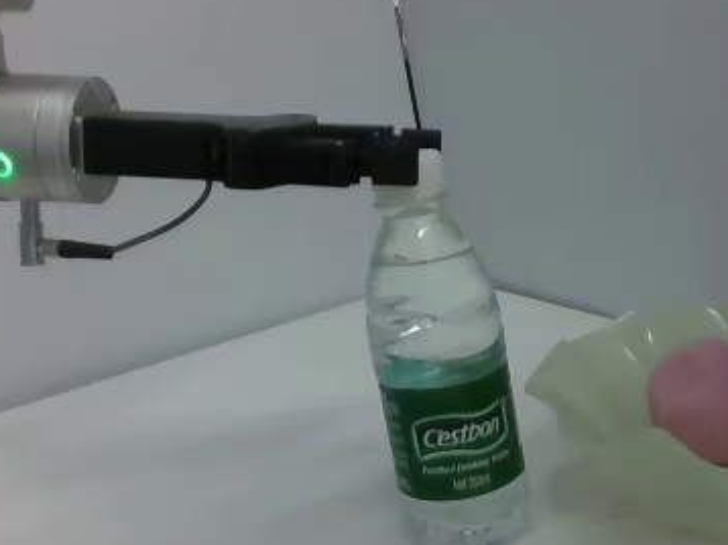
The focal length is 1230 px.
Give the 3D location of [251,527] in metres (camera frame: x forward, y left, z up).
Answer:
(0.625, 0.057, -0.129)

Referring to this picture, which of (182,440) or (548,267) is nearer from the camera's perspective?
(182,440)

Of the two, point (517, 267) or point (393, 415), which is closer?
point (393, 415)

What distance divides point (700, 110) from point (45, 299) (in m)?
0.49

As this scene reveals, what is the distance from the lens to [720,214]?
713 millimetres

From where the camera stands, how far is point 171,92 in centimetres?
93.2

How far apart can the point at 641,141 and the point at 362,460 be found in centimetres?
26.7

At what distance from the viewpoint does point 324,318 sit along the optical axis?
3.245 feet

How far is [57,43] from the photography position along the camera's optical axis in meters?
0.89

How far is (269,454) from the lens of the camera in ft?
2.36

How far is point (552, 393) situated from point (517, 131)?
0.35 metres

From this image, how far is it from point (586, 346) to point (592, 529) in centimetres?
11.0

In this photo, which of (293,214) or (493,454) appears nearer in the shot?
(493,454)

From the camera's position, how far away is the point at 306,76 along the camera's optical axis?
973mm

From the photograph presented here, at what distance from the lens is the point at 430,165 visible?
517 millimetres

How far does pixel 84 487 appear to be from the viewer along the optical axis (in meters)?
0.72

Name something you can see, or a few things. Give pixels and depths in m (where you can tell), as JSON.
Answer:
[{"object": "pale green fruit plate", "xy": [590, 397], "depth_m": 0.597}, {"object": "pink peach", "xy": [712, 401], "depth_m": 0.565}, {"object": "water bottle", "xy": [446, 379]}]

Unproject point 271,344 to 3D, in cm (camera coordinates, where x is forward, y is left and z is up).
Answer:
(94.5, 7.1, -5.5)
